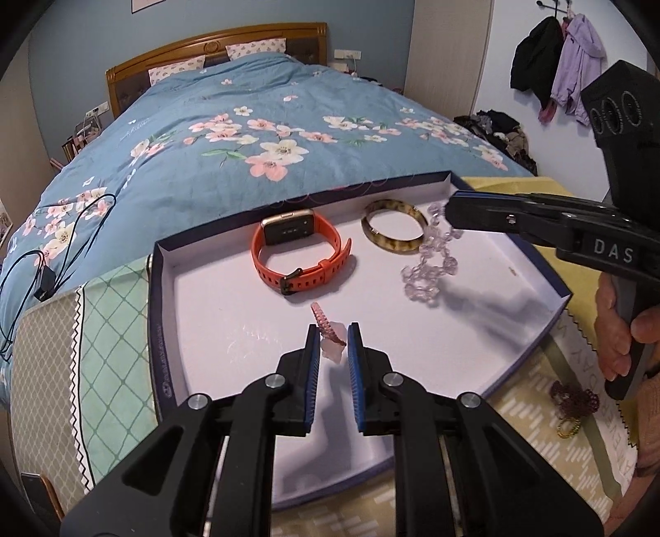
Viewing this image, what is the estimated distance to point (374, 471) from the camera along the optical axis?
83mm

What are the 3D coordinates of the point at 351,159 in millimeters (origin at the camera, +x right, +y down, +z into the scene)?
(36, -202, 447)

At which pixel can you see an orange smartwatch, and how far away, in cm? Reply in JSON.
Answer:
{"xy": [298, 252], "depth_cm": 19.9}

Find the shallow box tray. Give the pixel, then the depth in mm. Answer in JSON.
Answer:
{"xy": [159, 298], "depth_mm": 141}

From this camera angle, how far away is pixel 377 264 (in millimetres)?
195

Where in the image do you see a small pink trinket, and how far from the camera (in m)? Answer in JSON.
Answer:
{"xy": [330, 337], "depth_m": 0.129}

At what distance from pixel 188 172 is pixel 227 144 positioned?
0.106m

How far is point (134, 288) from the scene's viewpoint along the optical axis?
6.59 inches

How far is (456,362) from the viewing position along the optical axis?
0.477 ft

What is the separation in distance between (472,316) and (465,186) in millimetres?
147

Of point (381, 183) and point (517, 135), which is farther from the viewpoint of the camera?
point (517, 135)

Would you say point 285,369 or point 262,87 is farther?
point 262,87

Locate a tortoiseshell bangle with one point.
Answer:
(393, 229)

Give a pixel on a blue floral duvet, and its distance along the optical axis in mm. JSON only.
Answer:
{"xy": [264, 136], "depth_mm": 483}

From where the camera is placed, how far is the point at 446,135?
0.660 metres

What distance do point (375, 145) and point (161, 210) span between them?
1.509 ft

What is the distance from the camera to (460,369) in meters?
0.143

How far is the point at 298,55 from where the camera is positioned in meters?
1.433

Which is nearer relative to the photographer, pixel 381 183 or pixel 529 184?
pixel 381 183

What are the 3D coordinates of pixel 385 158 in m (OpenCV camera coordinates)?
(0.107, -0.218, 0.473)

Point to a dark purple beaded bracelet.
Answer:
[575,396]

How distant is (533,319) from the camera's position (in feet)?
0.545

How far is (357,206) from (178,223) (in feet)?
0.858
